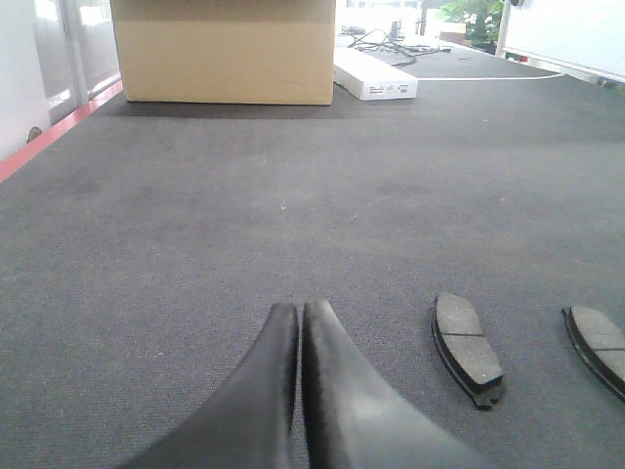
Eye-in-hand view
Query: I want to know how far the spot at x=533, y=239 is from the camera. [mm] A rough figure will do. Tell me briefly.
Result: Roughly 516 mm.
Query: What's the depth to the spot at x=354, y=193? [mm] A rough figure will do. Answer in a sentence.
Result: It's about 623 mm away.
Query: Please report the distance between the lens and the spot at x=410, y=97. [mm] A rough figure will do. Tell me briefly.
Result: Estimated at 1163 mm.
